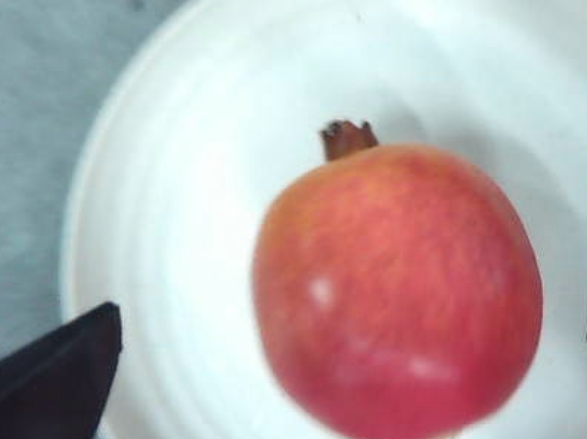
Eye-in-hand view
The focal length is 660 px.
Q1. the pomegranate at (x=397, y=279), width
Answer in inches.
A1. 2.8 inches

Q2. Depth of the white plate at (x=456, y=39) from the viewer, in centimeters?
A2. 21.9 centimeters

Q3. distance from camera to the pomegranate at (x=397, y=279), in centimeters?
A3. 14.5 centimeters

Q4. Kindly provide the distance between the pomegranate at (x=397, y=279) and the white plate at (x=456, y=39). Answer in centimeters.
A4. 10.2 centimeters

